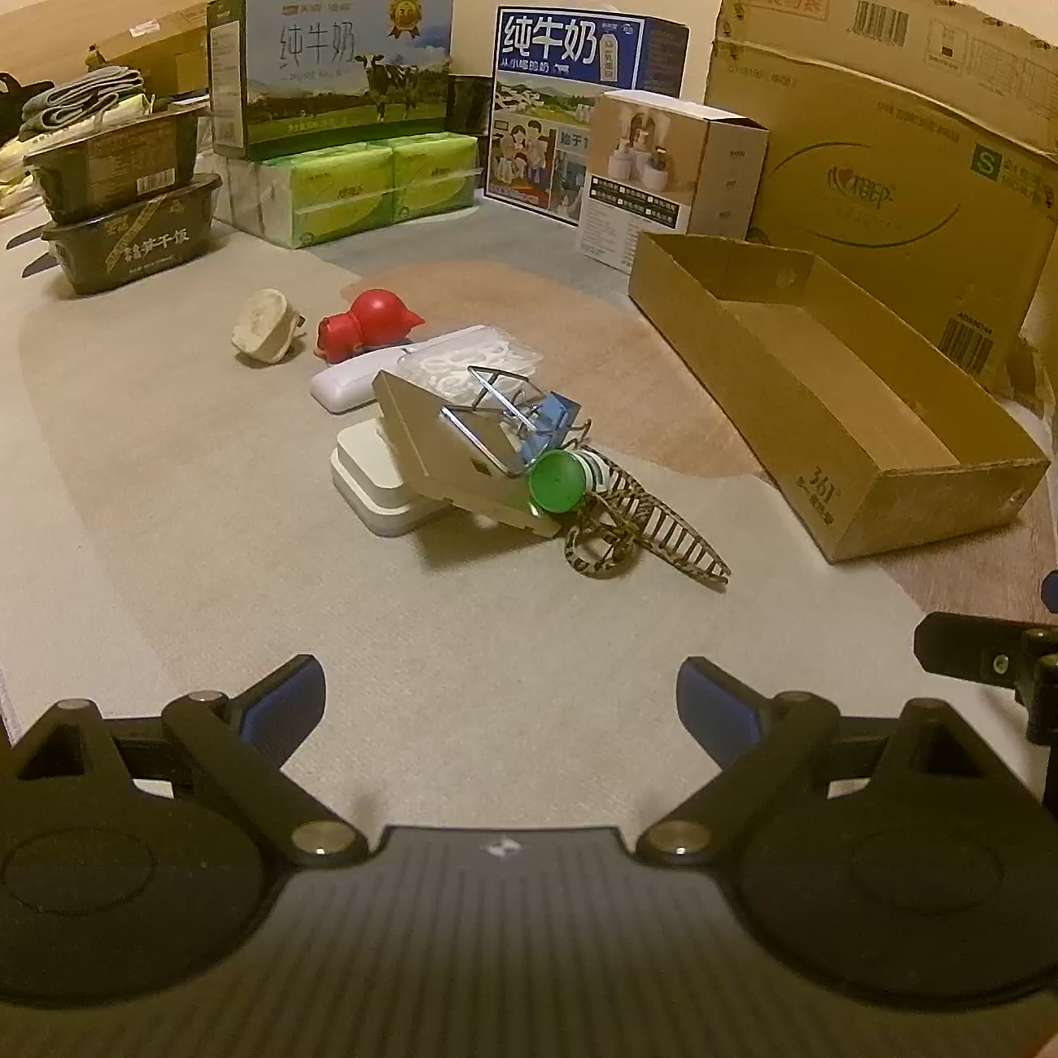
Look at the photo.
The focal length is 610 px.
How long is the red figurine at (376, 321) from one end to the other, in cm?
6 centimeters

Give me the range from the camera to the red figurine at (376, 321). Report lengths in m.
0.39 meters

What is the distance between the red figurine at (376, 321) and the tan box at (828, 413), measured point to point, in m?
0.29 meters

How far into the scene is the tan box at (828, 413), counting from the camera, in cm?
29 centimeters

